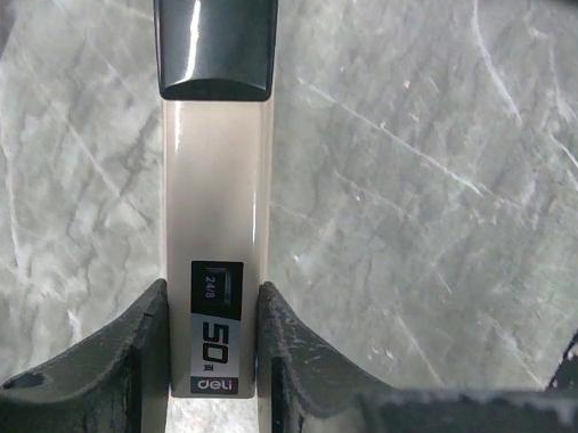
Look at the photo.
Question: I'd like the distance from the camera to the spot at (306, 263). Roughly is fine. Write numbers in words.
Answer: eighteen centimetres

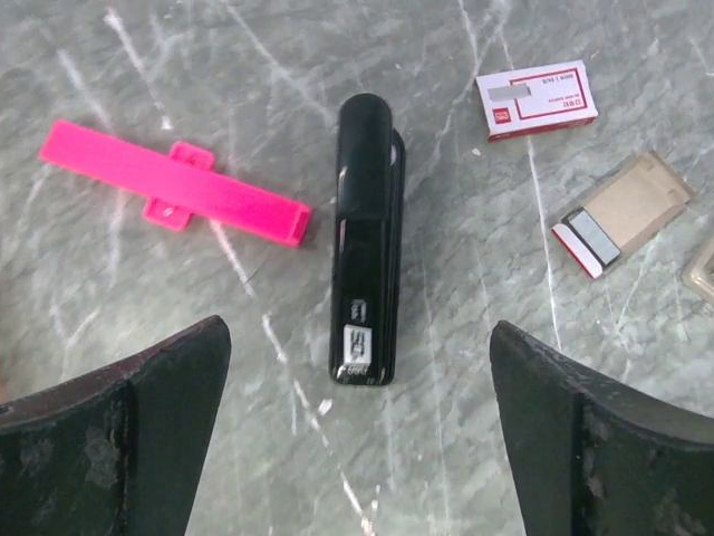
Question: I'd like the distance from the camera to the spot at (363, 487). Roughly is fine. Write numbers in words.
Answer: twenty-seven centimetres

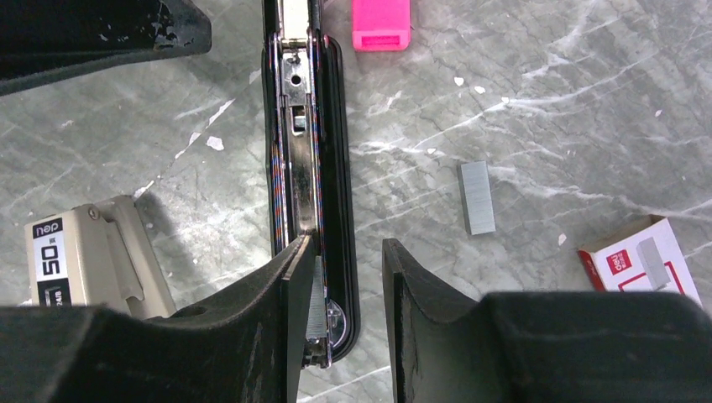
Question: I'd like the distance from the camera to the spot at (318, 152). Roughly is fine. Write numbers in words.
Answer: fifteen centimetres

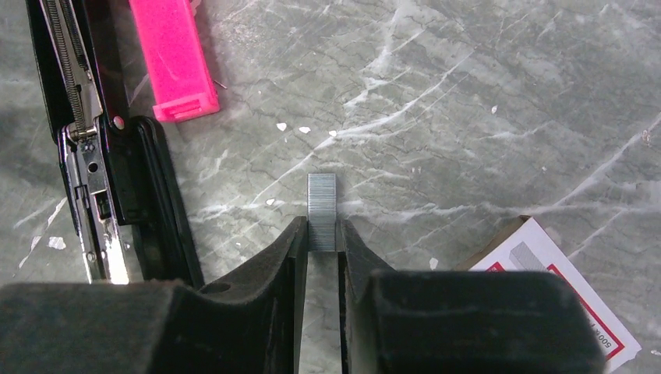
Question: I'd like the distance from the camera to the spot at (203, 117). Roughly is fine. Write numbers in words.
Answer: sixteen centimetres

